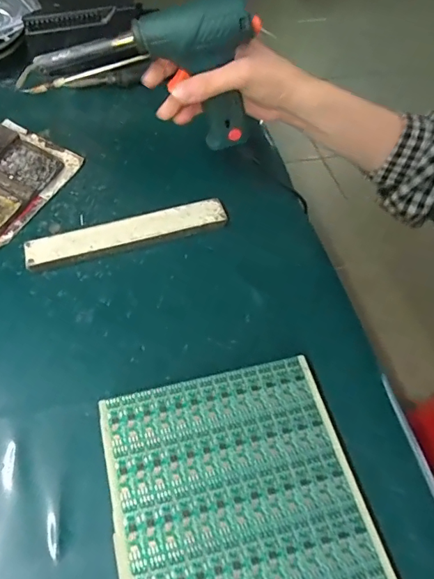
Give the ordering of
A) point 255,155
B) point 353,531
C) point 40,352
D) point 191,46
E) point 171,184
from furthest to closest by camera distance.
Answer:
point 171,184 > point 255,155 > point 40,352 > point 353,531 > point 191,46

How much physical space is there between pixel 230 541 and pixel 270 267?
22.5 centimetres

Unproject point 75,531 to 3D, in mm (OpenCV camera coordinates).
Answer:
(-102, 164, 348)

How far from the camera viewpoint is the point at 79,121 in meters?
0.51

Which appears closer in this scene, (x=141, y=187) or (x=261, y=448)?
(x=261, y=448)

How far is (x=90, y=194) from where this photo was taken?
469 millimetres

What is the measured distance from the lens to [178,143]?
0.50 m

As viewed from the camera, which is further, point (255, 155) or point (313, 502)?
point (255, 155)

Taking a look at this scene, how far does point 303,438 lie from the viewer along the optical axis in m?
0.37

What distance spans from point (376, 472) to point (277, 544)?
0.10 metres

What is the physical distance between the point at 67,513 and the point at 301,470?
0.553ft

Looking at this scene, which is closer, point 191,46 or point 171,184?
point 191,46

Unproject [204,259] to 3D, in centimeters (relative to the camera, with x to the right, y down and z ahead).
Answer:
(-1.4, -3.3, 45.4)

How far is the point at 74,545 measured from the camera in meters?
0.34

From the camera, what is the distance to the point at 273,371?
1.274ft

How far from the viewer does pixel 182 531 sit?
33.7 centimetres

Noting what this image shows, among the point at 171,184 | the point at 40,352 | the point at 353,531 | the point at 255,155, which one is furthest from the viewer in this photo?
the point at 171,184

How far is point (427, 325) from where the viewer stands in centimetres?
122.4

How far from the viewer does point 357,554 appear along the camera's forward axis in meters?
0.35

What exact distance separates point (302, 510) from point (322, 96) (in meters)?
0.31

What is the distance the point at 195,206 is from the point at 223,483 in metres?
0.24

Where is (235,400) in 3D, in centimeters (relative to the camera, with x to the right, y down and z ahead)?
(1.1, 7.9, 37.5)

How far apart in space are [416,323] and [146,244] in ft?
3.15
